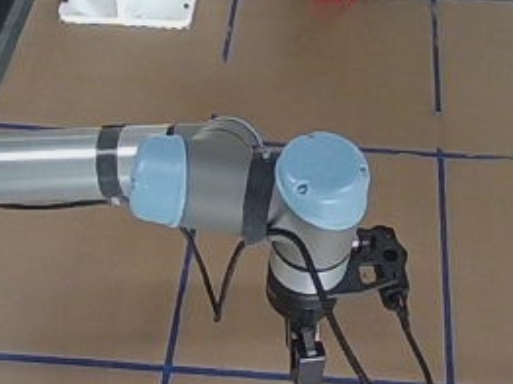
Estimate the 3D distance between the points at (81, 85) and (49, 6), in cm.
22.8
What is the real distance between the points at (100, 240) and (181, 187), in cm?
61.2
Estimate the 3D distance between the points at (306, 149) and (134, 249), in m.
0.632
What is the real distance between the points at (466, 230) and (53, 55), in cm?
82.3
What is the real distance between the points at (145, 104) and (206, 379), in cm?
52.3
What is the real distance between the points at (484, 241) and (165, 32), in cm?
72.0
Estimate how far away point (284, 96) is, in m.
1.313
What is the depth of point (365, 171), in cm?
57.8
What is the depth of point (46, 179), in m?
0.716
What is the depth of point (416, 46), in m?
1.387
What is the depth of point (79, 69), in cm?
135.1
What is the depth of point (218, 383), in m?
1.009
